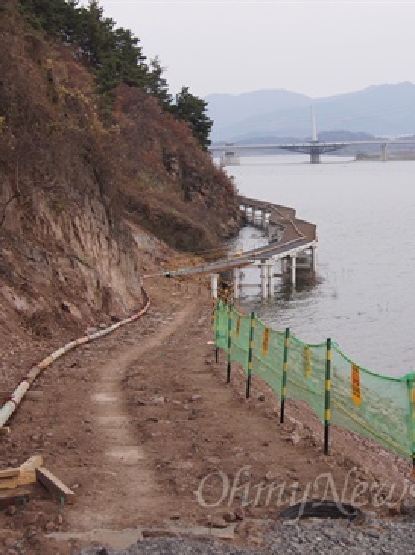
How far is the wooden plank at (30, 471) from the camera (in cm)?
925.0
